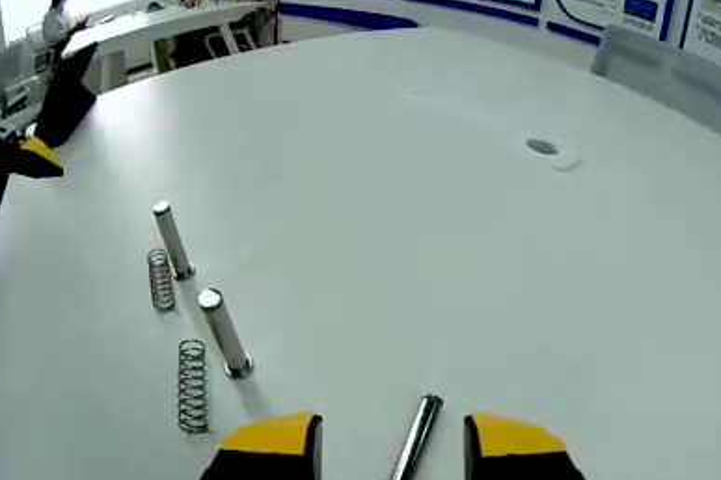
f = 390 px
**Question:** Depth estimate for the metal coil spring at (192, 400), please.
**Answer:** 17.5 cm

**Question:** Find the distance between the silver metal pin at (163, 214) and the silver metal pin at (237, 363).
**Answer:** 10.2 cm

